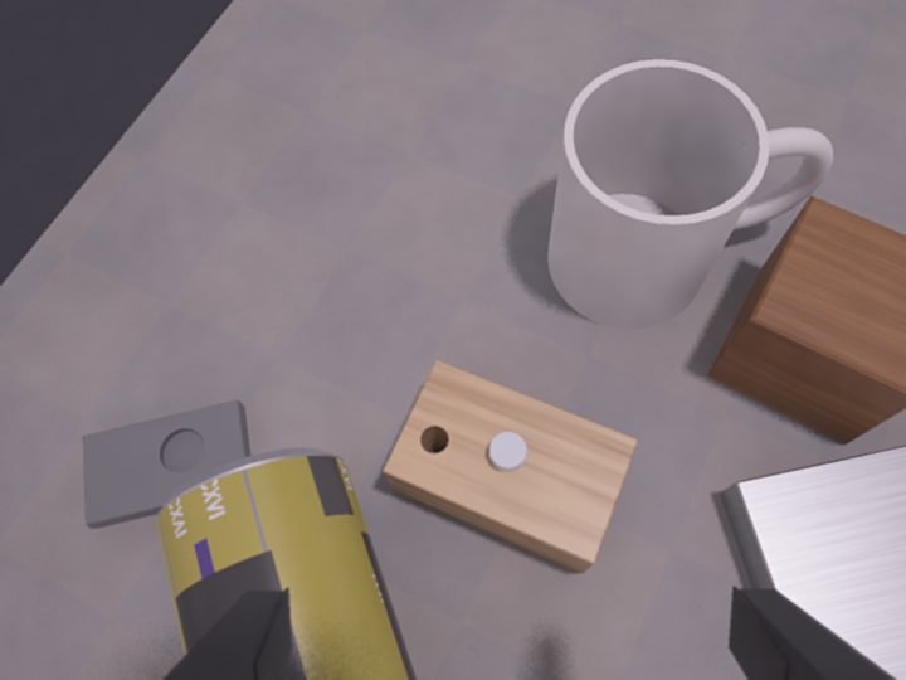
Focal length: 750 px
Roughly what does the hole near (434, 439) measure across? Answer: 1 cm
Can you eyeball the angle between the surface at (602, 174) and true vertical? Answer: 0 degrees
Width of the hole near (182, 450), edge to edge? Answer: 2 cm
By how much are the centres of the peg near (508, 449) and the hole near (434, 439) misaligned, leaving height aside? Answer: 3 cm
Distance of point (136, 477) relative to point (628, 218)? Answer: 21 cm
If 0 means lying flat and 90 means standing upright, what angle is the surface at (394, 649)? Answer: 71 degrees
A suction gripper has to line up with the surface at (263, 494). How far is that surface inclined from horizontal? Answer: 18 degrees
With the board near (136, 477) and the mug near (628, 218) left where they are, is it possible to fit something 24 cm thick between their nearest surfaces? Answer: No
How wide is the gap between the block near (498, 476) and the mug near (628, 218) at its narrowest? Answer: 5 cm
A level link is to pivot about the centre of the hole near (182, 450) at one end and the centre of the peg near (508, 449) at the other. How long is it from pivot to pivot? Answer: 13 cm
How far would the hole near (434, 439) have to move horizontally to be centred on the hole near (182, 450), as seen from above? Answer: 10 cm
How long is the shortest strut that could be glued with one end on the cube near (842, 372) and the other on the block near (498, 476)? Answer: 5 cm
